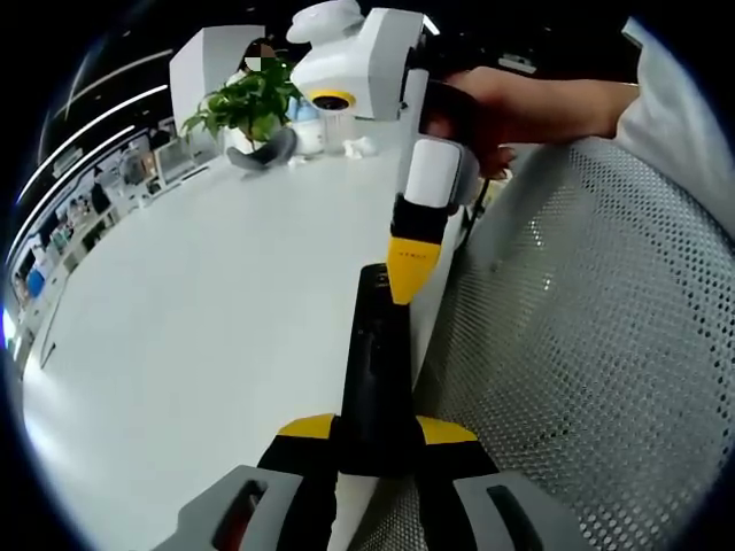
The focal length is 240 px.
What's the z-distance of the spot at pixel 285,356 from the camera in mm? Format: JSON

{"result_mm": 151}

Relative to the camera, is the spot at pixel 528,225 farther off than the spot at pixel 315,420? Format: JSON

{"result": true}

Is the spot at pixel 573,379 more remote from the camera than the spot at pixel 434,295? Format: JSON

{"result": false}

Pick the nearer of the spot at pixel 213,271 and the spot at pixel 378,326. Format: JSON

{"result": "spot at pixel 378,326"}

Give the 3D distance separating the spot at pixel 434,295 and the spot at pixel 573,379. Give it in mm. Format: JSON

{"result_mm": 125}

